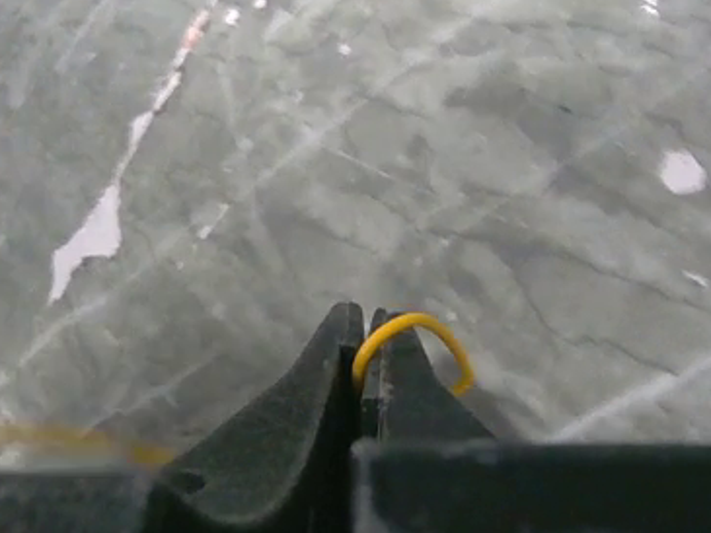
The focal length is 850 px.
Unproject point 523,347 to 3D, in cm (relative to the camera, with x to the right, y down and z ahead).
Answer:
(2.9, 1.4, 14.7)

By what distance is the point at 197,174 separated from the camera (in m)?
0.200

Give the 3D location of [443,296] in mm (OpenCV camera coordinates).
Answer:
(17, 5, 158)

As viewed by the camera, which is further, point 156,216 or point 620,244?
point 156,216

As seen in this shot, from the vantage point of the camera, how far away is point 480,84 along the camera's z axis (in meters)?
0.155

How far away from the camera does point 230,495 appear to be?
2.82 inches

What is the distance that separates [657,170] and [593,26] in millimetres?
28

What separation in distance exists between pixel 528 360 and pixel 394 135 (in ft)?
0.171

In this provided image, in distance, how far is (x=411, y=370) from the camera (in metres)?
0.114

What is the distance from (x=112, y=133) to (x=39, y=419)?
0.256ft

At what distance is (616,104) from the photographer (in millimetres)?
139

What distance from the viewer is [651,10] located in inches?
5.38

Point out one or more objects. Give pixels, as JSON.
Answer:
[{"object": "yellow cable", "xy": [406, 319]}]

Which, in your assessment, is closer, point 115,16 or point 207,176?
point 207,176

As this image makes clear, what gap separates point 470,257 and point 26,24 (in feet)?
0.541

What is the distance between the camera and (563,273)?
14.3 centimetres

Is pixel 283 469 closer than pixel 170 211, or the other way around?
pixel 283 469

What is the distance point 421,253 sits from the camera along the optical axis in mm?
161
